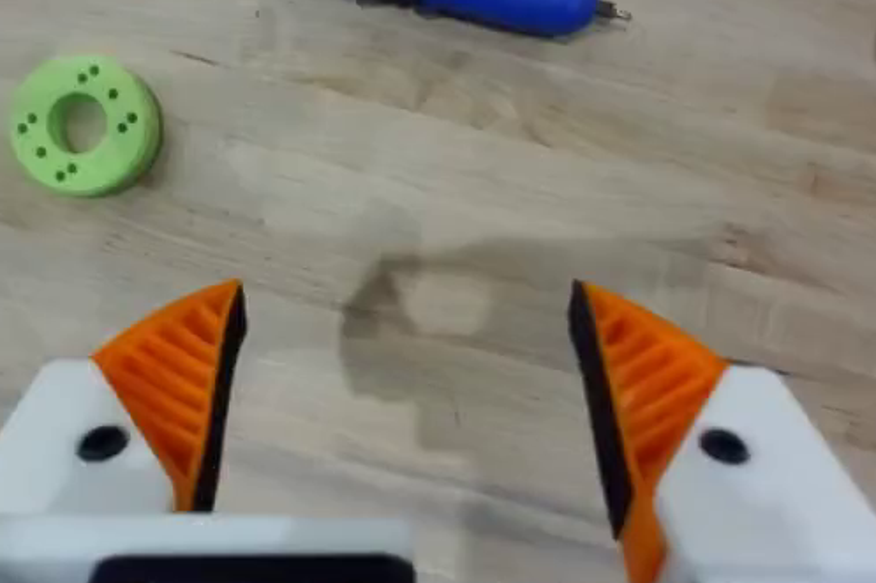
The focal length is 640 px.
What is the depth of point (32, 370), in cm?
42.4
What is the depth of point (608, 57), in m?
0.417
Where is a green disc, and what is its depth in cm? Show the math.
Location: (90, 173)
Opposite edges: (11, 125), (159, 125)
Size in pixels = 159 - 11 = 148 px
Actual size ≈ 9.1 cm
Depth = focal length × actual size / size in pixels = 640 × 9.1 / 148 = 39.4 cm
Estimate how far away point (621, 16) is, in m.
0.417
